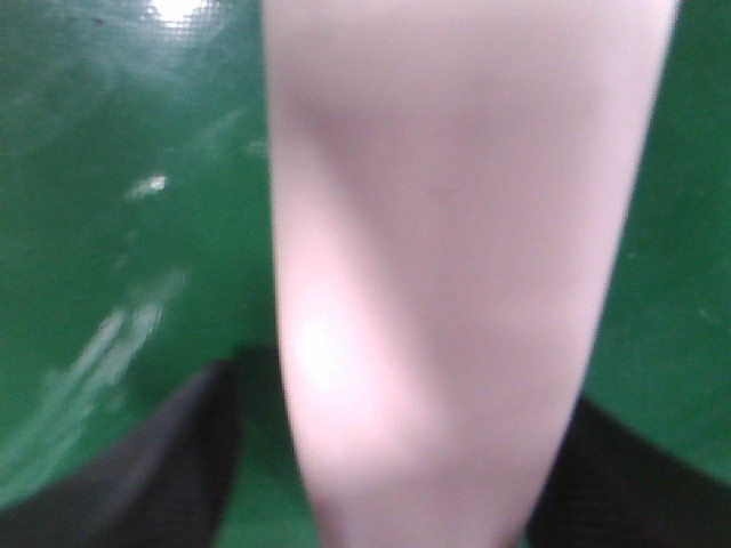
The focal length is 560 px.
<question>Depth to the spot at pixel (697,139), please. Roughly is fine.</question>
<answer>Roughly 5in</answer>
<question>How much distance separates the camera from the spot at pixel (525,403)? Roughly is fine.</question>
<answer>Roughly 4in</answer>
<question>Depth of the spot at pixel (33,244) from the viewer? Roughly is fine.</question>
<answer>Roughly 5in</answer>
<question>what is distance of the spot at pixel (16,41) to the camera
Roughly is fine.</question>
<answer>Roughly 4in</answer>
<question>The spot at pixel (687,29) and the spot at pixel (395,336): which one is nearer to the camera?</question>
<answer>The spot at pixel (395,336)</answer>
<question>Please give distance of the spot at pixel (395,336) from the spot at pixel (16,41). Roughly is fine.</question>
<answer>Roughly 4in</answer>
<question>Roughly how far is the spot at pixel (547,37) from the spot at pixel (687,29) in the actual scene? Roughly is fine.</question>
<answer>Roughly 3in</answer>
